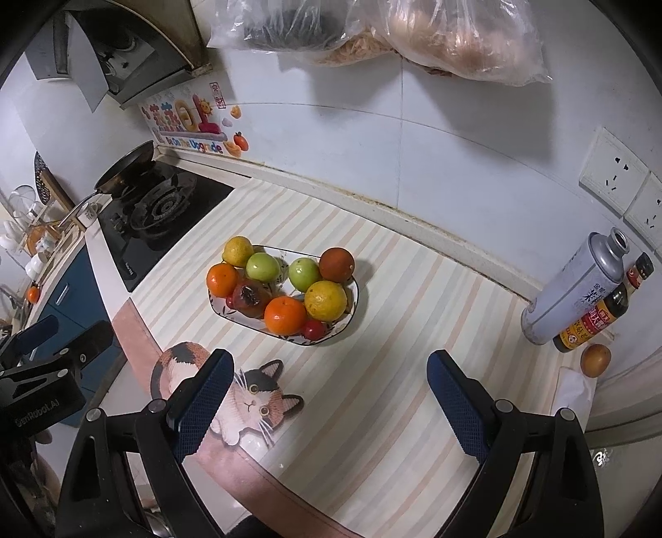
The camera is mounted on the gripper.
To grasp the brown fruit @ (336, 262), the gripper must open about 53 mm.
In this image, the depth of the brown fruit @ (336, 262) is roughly 379 mm.
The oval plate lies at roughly 449 mm from the camera.
